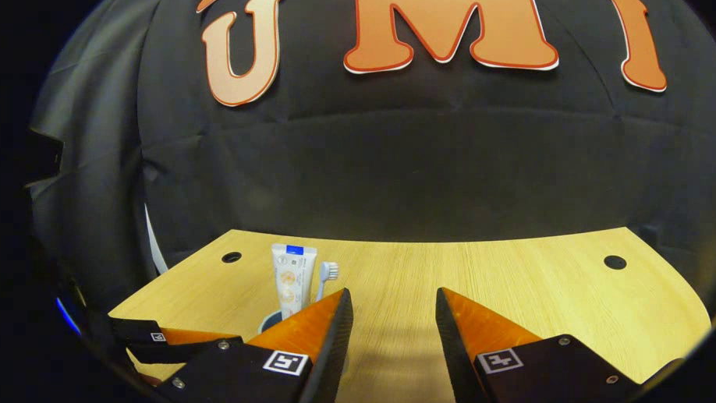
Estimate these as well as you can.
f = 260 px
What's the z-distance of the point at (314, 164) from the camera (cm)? About 48.2 cm
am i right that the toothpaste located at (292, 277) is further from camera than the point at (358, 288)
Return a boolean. False
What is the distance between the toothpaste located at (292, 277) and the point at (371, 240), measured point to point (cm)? About 30.5 cm
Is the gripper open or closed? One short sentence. The gripper is open, with a clear gap between its fingers.
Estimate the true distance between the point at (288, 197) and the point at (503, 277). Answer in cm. About 46.8 cm
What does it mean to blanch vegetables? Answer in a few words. Boil briefly, then chill in ice water
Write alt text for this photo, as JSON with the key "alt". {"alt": "An open gripper with orange and black fingers faces a wooden table holding a white tube and a toothbrush, with a dark cloth and large orange letters behind."}
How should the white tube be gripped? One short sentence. Grip it gently around the middle so that its contents aren't squeezed out.
